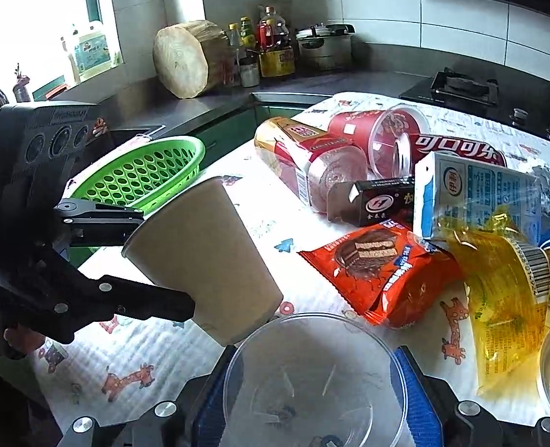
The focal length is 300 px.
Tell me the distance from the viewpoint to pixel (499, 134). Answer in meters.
Its depth is about 0.431 meters.
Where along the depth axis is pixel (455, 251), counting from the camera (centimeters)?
Maybe 16.8 centimeters.
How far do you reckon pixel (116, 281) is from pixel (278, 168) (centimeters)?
Roughly 21.3 centimeters in a straight line.
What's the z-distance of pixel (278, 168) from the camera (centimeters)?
The depth is 31.2 centimeters.
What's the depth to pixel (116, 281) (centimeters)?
Looks like 13.6 centimeters.
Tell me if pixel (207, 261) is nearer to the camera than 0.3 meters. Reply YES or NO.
YES
